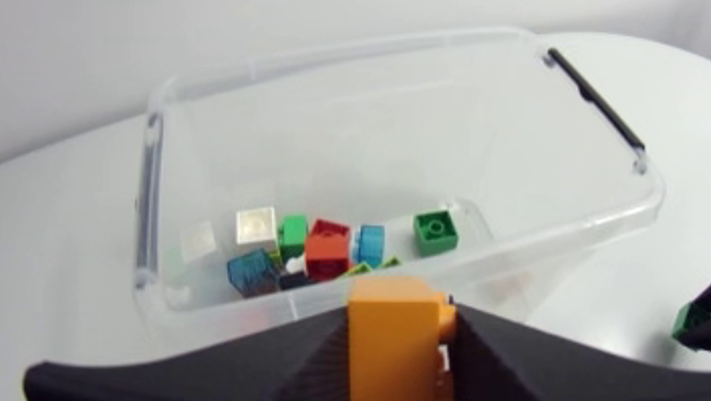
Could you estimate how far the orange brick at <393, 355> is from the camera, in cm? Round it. About 10 cm from the camera.
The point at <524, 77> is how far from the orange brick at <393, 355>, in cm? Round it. Roughly 29 cm in a straight line.
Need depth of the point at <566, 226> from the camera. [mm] The point at <566, 226> sits about 197 mm away.
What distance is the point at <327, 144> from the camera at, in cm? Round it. 35 cm from the camera.
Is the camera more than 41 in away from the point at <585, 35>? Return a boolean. False
